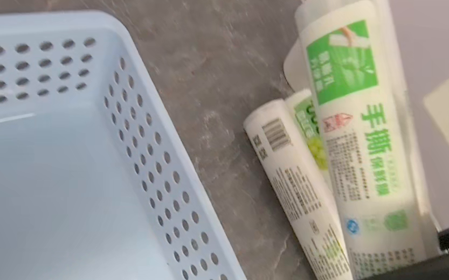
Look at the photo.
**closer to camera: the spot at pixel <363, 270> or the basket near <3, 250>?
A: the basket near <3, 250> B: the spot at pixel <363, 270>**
B

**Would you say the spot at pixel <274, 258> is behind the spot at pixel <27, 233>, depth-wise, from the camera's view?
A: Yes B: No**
A

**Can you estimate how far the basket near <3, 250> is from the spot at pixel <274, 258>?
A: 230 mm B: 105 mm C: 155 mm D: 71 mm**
A

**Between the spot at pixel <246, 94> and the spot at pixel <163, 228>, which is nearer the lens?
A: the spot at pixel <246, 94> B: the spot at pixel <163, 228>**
B

